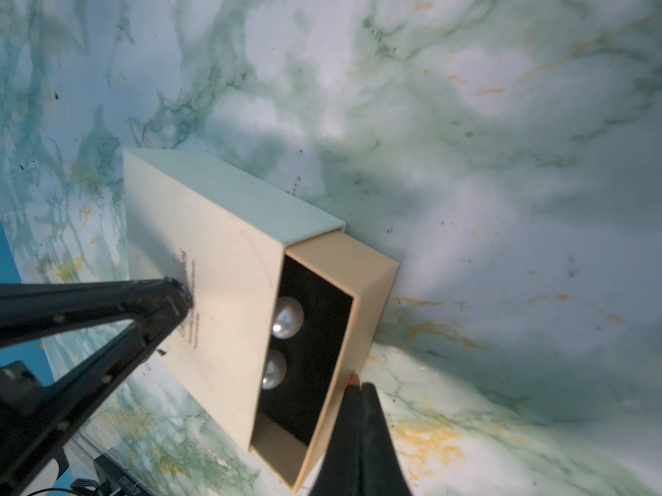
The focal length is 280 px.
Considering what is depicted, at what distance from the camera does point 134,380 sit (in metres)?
0.28

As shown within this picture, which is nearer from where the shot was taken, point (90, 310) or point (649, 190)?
point (649, 190)

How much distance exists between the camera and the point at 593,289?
0.07 meters

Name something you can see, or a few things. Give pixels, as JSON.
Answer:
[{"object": "earrings", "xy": [288, 319]}]

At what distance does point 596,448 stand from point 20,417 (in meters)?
0.18

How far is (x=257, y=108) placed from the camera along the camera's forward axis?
0.409 ft

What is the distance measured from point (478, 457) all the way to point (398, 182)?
0.10m

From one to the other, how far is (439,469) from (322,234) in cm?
10.0

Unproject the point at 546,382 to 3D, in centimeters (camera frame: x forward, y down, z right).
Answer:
(8.3, 4.0, 6.8)

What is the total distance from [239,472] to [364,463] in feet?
0.63

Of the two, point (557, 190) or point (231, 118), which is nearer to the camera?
point (557, 190)

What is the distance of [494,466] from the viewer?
0.10 meters

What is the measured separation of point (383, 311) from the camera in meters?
0.11

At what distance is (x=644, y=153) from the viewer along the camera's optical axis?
0.06 metres

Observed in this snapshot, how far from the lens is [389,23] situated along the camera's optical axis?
87 millimetres

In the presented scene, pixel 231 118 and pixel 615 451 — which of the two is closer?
pixel 615 451

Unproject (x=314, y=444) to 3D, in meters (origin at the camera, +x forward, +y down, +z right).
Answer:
(0.100, 0.065, -0.005)

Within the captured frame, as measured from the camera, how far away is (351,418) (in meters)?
0.08
